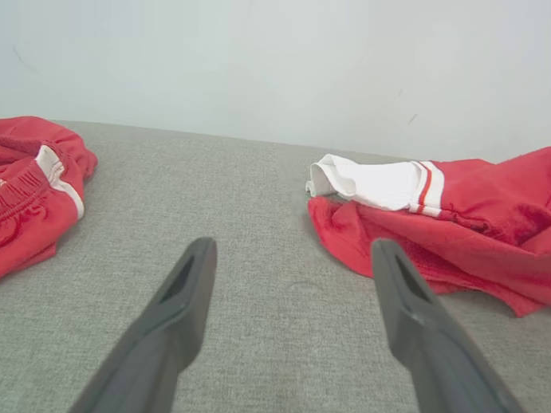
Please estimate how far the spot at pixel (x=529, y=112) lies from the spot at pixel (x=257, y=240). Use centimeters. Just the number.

56.9

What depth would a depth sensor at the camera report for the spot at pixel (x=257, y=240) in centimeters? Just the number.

26.2

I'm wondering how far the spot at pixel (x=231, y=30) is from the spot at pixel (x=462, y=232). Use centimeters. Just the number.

43.9

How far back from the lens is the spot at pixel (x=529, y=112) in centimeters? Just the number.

61.0

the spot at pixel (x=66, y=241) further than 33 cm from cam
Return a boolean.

false

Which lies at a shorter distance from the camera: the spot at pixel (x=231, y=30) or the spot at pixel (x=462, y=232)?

spot at pixel (x=462, y=232)

